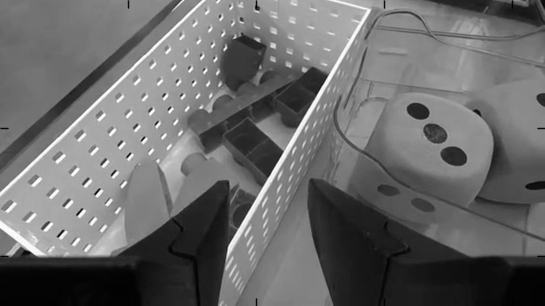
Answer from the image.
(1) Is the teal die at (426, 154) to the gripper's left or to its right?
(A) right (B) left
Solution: A
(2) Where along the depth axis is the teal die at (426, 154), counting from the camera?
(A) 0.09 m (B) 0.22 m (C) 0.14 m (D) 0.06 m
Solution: B
